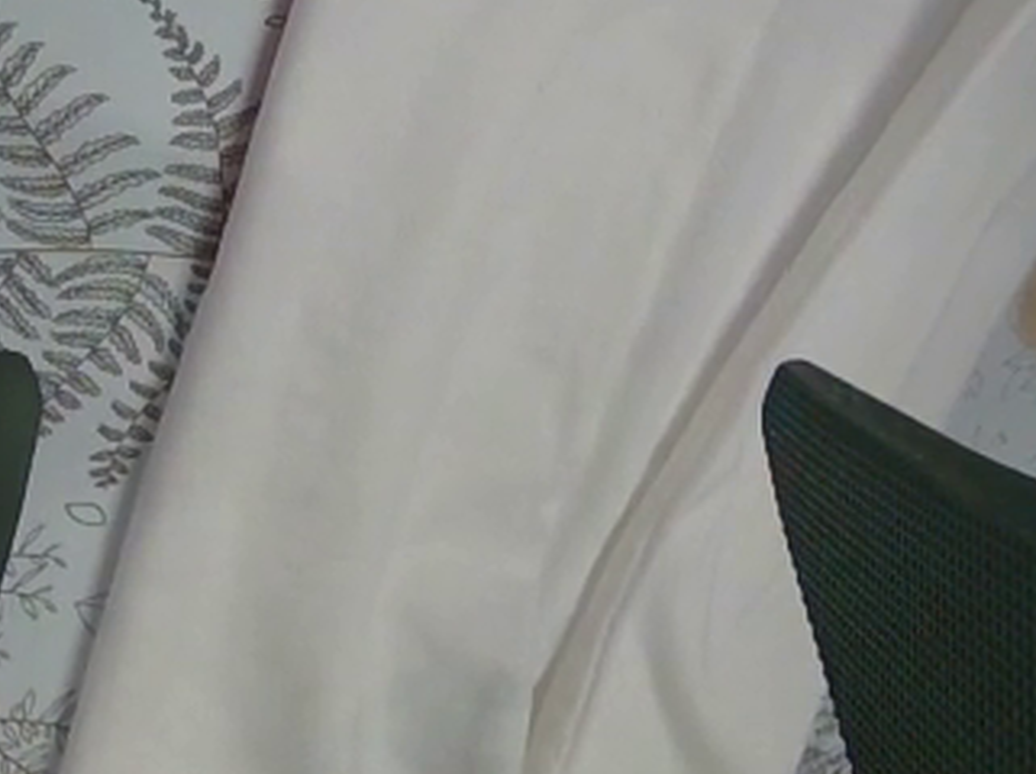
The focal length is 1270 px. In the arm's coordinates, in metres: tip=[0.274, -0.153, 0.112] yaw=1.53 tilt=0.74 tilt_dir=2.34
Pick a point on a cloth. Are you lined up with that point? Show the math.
Cloth: pixel (450, 691)
Going straight down, the gripper lands at: (109, 169)
Offset right in the picture ≈ 0.078 m
Offset up in the picture ≈ -0.152 m
Picture right, in the arm's axes = (cos(yaw), sin(yaw)) = (cos(1.53), sin(1.53)) = (0.041, 0.999)
Picture up, in the arm's axes = (-sin(yaw), cos(yaw)) = (-0.999, 0.041)
Move = offset right × picture right + offset up × picture up = 0.078 × (0.041, 0.999) + (-0.152) × (-0.999, 0.041) = (0.155, 0.072) m
Goal = tip + move = (0.274, -0.153) + (0.155, 0.072) = (0.429, -0.081) m
Distance to move = √(0.155² + 0.072²) = 0.171 m
Lined up (within 0.02 m)? 0.171 ≥ 0.02, so no
